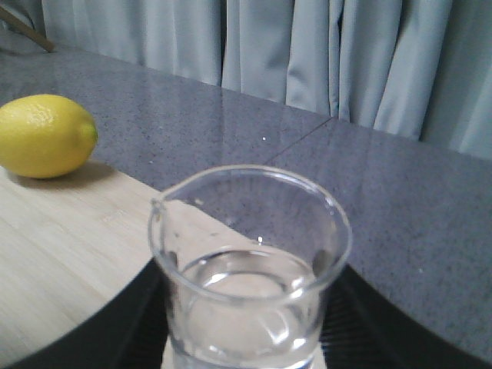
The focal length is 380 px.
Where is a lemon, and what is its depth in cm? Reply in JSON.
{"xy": [48, 134], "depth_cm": 27.6}
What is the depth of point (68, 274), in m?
0.223
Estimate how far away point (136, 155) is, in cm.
40.2
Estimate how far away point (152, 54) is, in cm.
71.9
